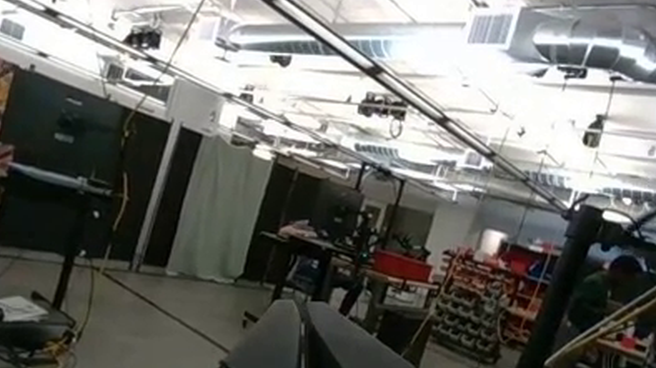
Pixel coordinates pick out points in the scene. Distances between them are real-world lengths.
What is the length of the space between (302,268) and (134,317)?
176.6cm

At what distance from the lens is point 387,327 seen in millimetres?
5100

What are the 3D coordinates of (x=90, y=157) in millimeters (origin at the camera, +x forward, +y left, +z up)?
(3251, 1497, 172)

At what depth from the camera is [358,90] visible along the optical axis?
20.972 ft

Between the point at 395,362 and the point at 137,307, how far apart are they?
16.385 feet

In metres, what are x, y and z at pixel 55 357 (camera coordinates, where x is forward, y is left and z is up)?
(2.989, 1.644, -1.044)

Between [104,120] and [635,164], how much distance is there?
5.465 metres

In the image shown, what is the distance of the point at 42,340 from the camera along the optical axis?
3.023m

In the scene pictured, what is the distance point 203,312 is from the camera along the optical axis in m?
5.089

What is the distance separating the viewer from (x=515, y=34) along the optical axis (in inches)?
168.57

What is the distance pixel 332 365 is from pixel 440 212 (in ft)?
20.986

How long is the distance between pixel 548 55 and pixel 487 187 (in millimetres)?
2333

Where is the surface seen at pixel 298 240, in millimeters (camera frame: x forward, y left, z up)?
(5045, 287, -535)

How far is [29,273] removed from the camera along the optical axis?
4.224m

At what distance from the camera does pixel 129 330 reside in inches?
153.79

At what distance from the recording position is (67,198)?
3083mm

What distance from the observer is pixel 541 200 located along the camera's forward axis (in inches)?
249.06
